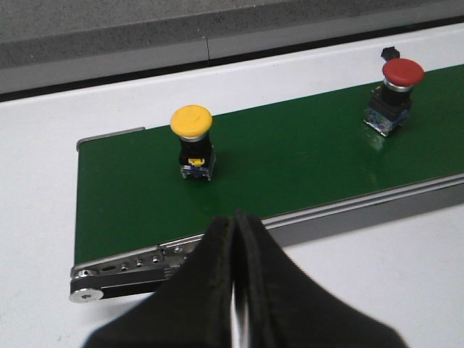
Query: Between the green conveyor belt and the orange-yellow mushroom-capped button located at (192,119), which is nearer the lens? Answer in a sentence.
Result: Of the orange-yellow mushroom-capped button located at (192,119) and the green conveyor belt, the lower depth value goes to the orange-yellow mushroom-capped button.
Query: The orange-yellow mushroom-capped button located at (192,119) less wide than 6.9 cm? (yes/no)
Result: yes
